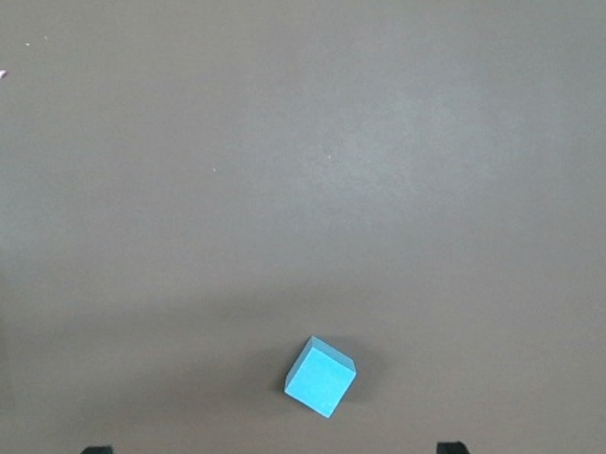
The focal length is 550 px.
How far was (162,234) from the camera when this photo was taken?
65.4 centimetres

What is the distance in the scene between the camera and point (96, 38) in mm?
649

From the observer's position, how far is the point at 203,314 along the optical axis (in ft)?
2.151

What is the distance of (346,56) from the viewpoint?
0.648 metres

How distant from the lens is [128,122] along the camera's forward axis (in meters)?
0.651

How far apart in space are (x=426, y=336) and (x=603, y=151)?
1.014 ft

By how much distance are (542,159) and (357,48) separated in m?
0.257

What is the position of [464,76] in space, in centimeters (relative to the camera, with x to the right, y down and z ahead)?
(19.2, -17.8, 64.8)

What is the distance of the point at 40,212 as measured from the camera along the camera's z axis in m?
0.654

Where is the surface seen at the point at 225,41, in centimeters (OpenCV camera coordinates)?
(-9.0, -21.7, 64.9)

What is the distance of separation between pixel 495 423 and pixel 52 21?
719 mm

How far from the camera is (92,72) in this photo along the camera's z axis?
0.650m

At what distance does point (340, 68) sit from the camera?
64.9 cm

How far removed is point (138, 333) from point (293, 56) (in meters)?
0.379

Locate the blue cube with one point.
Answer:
[322, 377]
